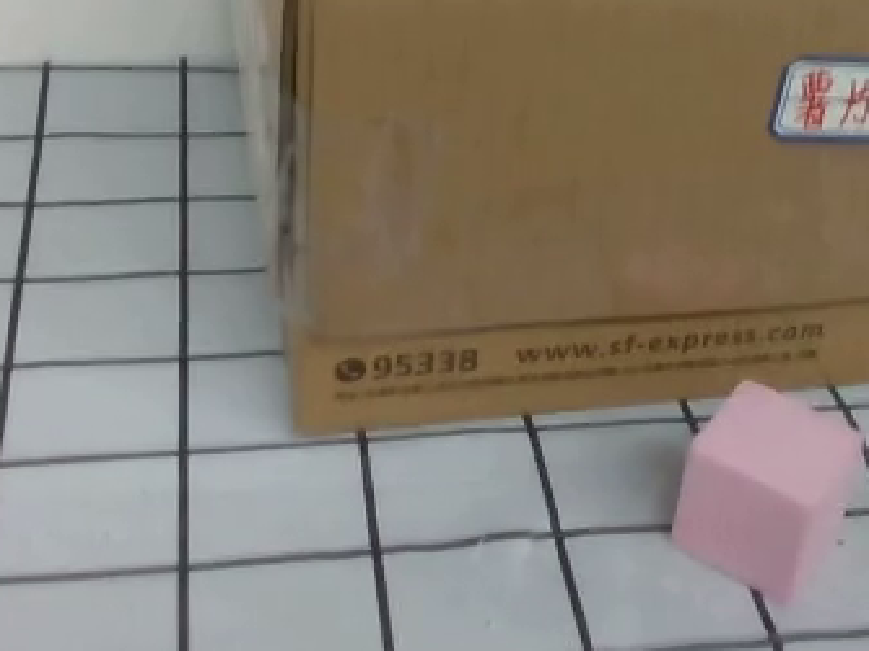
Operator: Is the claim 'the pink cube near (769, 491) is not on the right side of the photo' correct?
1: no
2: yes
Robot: 1: no
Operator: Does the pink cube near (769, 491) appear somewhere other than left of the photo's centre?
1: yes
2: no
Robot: 1: yes
